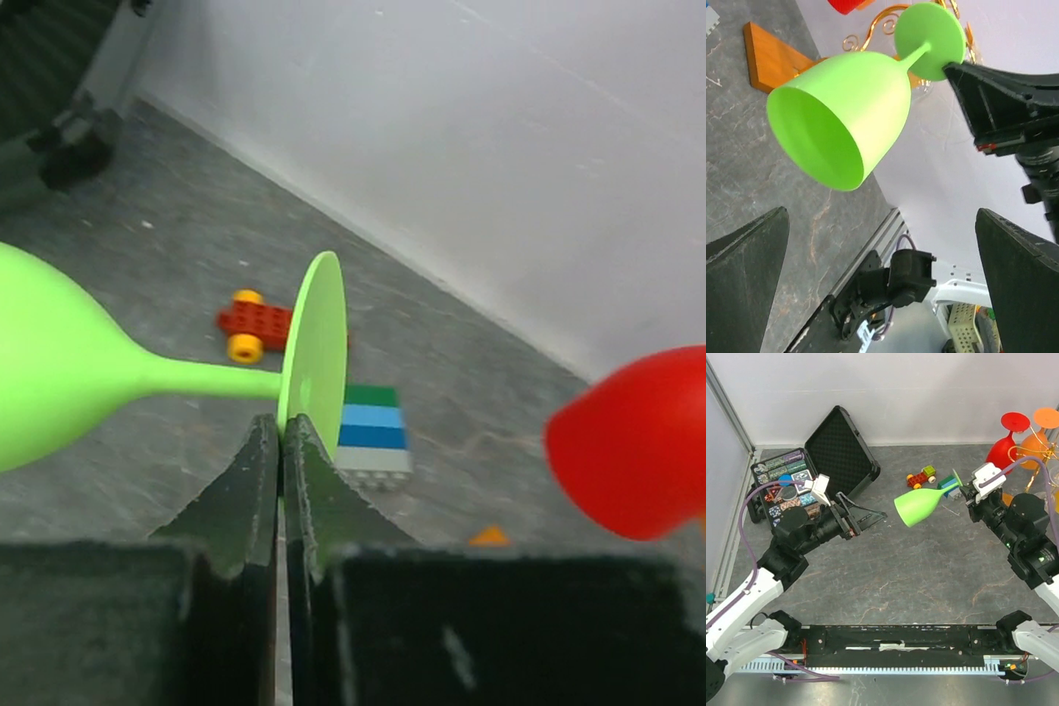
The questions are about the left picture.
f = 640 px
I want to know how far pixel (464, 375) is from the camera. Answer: Estimated at 62.7 centimeters.
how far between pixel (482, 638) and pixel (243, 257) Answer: I'd say 59.7 centimeters.
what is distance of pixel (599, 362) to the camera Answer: 69.1 centimeters.
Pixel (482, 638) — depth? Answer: 3.2 centimeters, roughly.
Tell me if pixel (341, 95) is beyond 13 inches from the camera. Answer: yep
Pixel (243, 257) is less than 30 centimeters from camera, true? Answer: nope
